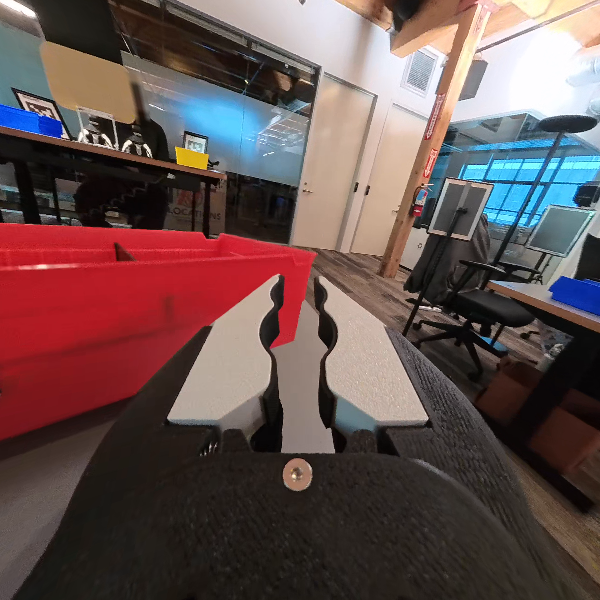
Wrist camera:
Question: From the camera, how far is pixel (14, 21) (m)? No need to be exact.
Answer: 1.1 meters

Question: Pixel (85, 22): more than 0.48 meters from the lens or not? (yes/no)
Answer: Yes

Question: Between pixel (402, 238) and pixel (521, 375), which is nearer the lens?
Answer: Pixel (521, 375)

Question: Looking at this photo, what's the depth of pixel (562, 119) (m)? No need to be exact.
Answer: 2.2 meters

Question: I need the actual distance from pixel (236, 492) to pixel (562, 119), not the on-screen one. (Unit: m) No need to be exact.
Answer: 3.5 meters

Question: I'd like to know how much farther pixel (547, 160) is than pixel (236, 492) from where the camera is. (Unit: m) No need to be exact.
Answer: 2.3 meters

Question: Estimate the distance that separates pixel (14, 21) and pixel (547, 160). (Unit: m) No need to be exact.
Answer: 3.8 meters

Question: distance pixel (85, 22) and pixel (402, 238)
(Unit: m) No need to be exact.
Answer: 3.3 meters

